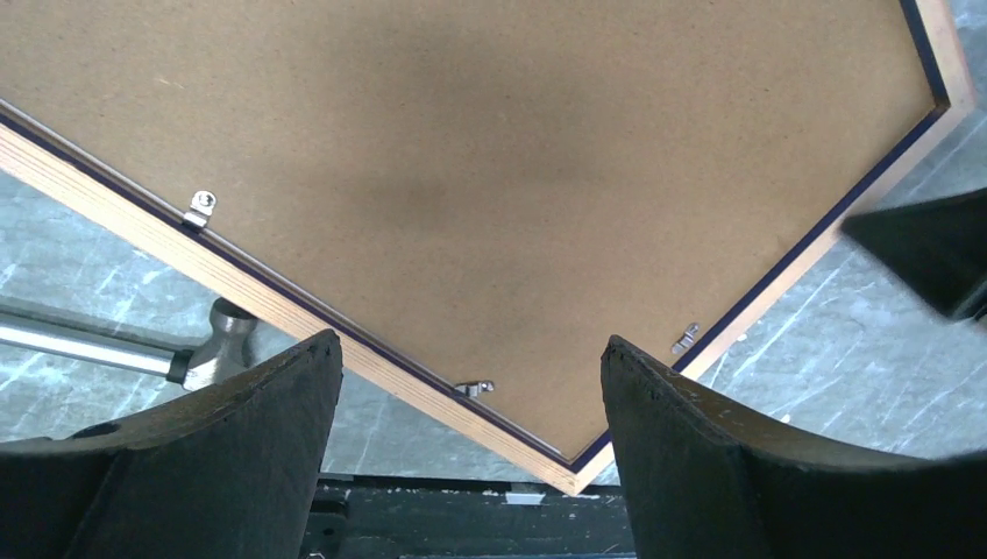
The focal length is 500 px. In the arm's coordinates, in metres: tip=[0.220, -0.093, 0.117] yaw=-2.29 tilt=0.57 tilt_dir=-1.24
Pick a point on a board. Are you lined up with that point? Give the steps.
Board: pixel (516, 179)
Going straight down, the gripper lands at: (413, 235)
Offset right in the picture ~ 0.051 m
Offset up in the picture ~ 0.026 m
Picture right, in the arm's axes = (cos(yaw), sin(yaw)) = (cos(-2.29), sin(-2.29)) = (-0.659, -0.752)
Picture up, in the arm's axes = (-sin(yaw), cos(yaw)) = (0.752, -0.659)
Move = offset right * picture right + offset up * picture up = 0.051 * (-0.659, -0.752) + 0.026 * (0.752, -0.659) = (-0.014, -0.055) m
New position = tip + move = (0.220, -0.093) + (-0.014, -0.055) = (0.206, -0.148) m
Distance to move = sqrt((-0.014)**2 + (-0.055)**2) = 0.057 m
Lined up (within 0.02 m)? 0.057 >= 0.02, so no
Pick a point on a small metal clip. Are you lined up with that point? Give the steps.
Small metal clip: pixel (197, 216)
Going straight down, the gripper lands at: (413, 235)
Offset right in the picture ~ -0.093 m
Offset up in the picture ~ 0.015 m
Picture right, in the arm's axes = (cos(yaw), sin(yaw)) = (cos(-2.29), sin(-2.29)) = (-0.659, -0.752)
Picture up, in the arm's axes = (-sin(yaw), cos(yaw)) = (0.752, -0.659)
Move = offset right * picture right + offset up * picture up = -0.093 * (-0.659, -0.752) + 0.015 * (0.752, -0.659) = (0.073, 0.060) m
New position = tip + move = (0.220, -0.093) + (0.073, 0.060) = (0.293, -0.033) m
Distance to move = sqrt(0.073**2 + 0.060**2) = 0.094 m
Lined up (within 0.02 m)? 0.094 >= 0.02, so no
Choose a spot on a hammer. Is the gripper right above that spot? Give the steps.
Hammer: pixel (193, 367)
Going straight down, the gripper lands at: (413, 235)
Offset right in the picture ~ -0.105 m
Offset up in the picture ~ -0.050 m
Picture right, in the arm's axes = (cos(yaw), sin(yaw)) = (cos(-2.29), sin(-2.29)) = (-0.659, -0.752)
Picture up, in the arm's axes = (-sin(yaw), cos(yaw)) = (0.752, -0.659)
Move = offset right * picture right + offset up * picture up = -0.105 * (-0.659, -0.752) + (-0.050) * (0.752, -0.659) = (0.032, 0.112) m
New position = tip + move = (0.220, -0.093) + (0.032, 0.112) = (0.252, 0.019) m
Distance to move = sqrt(0.032**2 + 0.112**2) = 0.116 m
Lined up (within 0.02 m)? 0.116 >= 0.02, so no
